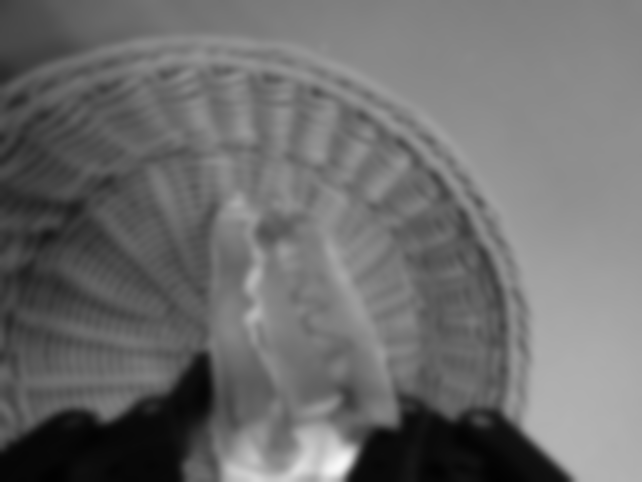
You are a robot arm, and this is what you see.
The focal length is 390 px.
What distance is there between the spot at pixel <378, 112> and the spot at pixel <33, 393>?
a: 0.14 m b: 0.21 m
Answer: b
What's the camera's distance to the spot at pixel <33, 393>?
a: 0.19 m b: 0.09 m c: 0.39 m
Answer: a
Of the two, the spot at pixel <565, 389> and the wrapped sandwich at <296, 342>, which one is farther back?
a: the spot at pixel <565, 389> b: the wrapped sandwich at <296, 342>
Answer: a
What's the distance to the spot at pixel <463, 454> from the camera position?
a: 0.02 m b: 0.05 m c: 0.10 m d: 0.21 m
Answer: c
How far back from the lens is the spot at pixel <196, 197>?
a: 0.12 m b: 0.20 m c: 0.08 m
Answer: b
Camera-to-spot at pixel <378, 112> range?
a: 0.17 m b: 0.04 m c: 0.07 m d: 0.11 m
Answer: a
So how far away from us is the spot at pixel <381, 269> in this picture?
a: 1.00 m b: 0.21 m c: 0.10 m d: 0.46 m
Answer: b
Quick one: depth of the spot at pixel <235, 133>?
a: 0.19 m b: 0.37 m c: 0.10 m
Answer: a
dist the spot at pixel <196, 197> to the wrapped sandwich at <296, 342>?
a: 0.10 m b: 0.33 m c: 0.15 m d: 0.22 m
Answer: a
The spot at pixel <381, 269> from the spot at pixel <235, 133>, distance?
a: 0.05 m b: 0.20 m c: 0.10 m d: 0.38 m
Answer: c
